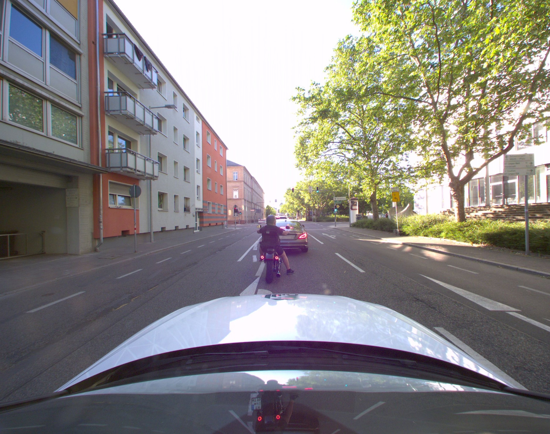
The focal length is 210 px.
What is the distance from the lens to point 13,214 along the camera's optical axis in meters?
9.10

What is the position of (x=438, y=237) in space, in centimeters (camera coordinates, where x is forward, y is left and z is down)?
(1156, -898, 121)

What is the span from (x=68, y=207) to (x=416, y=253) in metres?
14.8

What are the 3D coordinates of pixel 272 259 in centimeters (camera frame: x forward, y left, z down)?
(477, 15, 100)

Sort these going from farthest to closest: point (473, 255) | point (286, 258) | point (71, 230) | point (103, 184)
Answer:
point (103, 184), point (71, 230), point (473, 255), point (286, 258)

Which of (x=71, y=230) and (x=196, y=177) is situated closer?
(x=71, y=230)

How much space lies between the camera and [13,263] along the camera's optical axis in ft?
23.5

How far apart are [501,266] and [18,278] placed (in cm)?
1404

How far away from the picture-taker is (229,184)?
48.7 m

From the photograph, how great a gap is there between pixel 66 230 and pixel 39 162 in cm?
318

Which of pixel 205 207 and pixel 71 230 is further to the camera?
pixel 205 207

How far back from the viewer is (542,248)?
276 inches

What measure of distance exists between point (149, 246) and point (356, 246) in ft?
36.4

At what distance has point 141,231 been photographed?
12.5 metres

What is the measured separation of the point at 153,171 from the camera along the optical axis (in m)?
11.9

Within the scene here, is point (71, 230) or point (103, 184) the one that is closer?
point (71, 230)

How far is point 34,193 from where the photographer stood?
9.09 m

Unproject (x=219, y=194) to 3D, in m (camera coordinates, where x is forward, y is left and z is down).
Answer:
(28.23, 8.13, -2.93)

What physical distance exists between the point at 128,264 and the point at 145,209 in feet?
21.5

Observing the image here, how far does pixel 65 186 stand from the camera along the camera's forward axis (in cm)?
886

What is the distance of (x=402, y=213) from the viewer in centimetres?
1733

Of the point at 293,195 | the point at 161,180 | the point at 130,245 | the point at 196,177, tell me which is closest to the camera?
the point at 130,245

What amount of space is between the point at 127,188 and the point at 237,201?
36.9 meters
